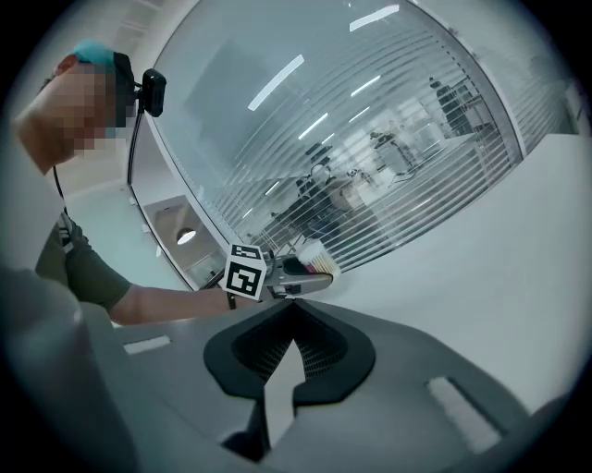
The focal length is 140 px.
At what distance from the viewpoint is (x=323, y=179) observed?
36.6cm

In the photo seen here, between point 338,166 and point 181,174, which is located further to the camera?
point 181,174

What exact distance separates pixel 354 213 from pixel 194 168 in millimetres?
623

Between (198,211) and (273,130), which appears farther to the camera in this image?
(198,211)

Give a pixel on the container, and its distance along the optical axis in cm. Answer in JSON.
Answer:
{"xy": [317, 255], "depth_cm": 25.4}

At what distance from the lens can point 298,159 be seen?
0.364 meters

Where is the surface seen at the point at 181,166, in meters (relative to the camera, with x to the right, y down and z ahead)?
(-0.507, -0.292, 0.482)

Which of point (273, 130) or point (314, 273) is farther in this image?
point (273, 130)

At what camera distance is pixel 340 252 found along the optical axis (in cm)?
42.6

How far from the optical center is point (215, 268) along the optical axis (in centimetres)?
388.1

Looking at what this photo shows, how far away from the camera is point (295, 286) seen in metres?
0.243

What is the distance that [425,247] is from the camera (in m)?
0.275

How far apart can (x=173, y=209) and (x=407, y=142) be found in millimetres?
3308

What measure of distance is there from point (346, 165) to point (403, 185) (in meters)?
0.159

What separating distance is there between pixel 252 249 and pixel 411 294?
0.326 m

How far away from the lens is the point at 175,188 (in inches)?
57.17

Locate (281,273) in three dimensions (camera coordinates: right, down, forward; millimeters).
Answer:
(-28, 78, 257)

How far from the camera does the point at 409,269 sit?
0.265 meters
